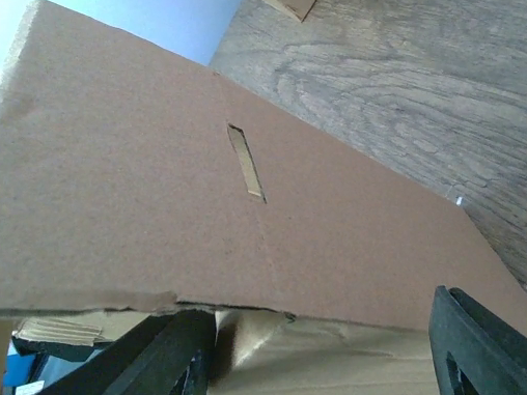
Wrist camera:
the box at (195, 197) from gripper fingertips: 0.040m
